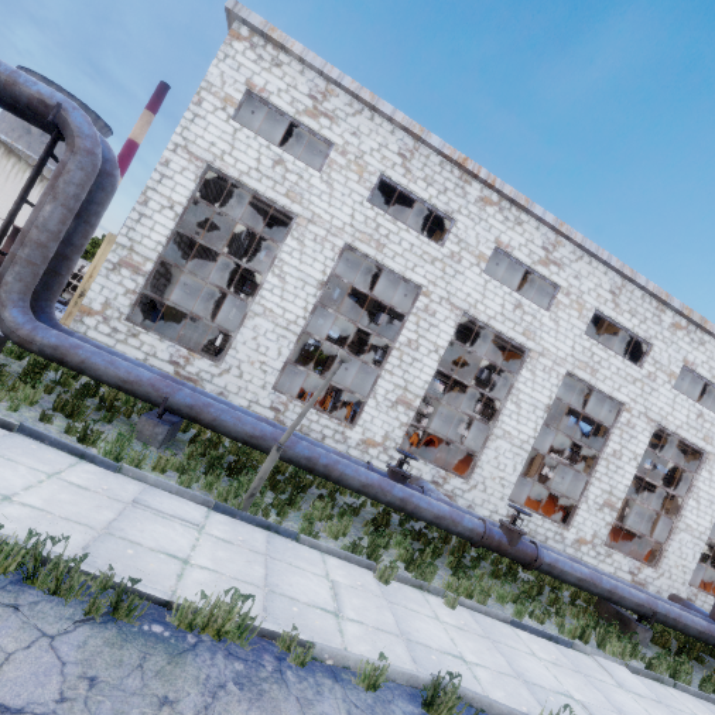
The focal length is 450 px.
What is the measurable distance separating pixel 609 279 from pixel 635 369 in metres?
3.54

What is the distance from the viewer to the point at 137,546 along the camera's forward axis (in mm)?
5286

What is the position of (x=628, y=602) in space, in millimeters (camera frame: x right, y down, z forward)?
(7216, 6524, 11128)

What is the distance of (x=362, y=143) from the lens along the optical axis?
14.7 metres

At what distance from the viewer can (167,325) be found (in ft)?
80.1

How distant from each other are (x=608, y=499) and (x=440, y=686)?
14.6 m

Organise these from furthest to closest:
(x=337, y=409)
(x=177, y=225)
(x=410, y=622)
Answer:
(x=337, y=409)
(x=177, y=225)
(x=410, y=622)

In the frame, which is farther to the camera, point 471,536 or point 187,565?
point 471,536

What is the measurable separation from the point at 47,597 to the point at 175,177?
40.9ft

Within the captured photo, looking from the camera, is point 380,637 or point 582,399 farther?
point 582,399

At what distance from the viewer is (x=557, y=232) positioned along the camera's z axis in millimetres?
15715

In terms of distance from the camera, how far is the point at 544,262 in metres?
15.7

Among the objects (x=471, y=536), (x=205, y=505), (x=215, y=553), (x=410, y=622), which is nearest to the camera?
(x=215, y=553)

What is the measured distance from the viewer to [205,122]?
547 inches

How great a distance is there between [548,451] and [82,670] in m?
36.4

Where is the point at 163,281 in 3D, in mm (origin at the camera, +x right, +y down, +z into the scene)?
(-7308, -2818, 18057)

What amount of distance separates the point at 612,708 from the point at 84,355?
36.4 feet

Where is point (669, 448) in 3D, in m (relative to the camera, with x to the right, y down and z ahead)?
(27.54, 8.04, 37.46)

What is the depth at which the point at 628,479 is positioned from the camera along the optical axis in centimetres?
1622

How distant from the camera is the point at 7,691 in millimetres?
2885

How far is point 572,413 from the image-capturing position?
118 feet

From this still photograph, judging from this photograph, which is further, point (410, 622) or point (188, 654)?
point (410, 622)

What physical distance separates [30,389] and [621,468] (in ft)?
58.7
